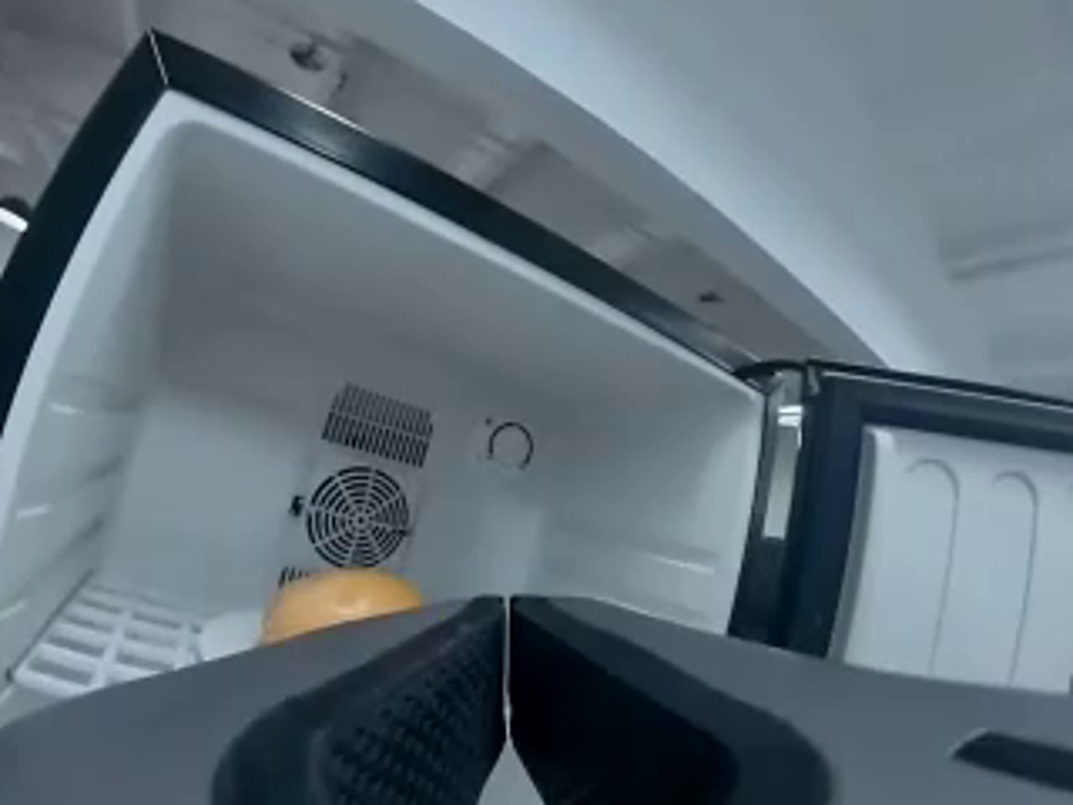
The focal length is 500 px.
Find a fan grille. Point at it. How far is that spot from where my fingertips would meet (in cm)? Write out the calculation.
Where the fingertips would meet: pixel (536, 580), depth: about 11.0 cm
Fan grille: pixel (353, 511), depth: about 38.8 cm
Ahead = object depth - fingertip depth = 38.8 - 11.0 = 27.8 cm
Right of the fingertips: about -12.7 cm
Down from the fingertips: about 7.9 cm
Total distance = sqrt(ahead^2 + right^2 + down^2) = sqrt(27.8^2 + (-12.7)^2 + 7.9^2) = 31.6 cm
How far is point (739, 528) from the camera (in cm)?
30.7
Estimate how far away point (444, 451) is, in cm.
43.6
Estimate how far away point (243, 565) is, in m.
0.342
